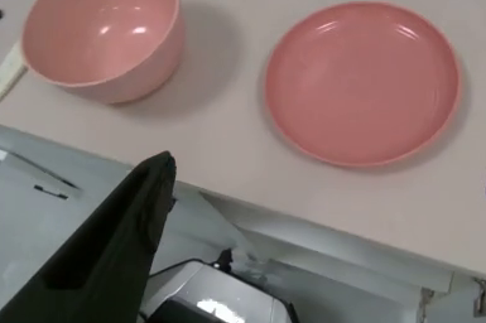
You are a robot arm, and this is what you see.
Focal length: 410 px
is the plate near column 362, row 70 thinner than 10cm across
no

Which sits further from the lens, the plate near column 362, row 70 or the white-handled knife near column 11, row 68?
the white-handled knife

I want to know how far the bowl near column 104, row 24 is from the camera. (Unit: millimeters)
about 415mm

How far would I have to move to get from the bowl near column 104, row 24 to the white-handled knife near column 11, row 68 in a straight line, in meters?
about 0.118m

